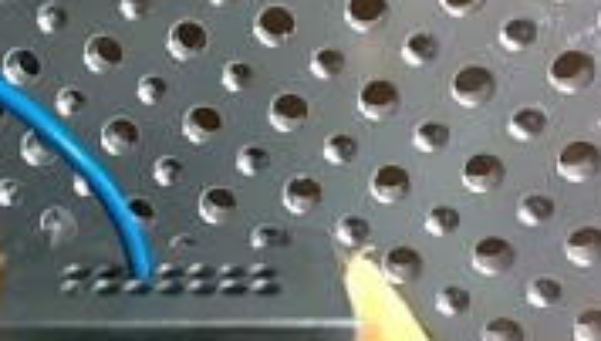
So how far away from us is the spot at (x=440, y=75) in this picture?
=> 22.9 cm
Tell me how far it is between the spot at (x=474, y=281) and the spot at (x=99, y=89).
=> 9.7 cm
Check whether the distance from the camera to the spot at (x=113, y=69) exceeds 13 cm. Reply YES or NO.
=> YES
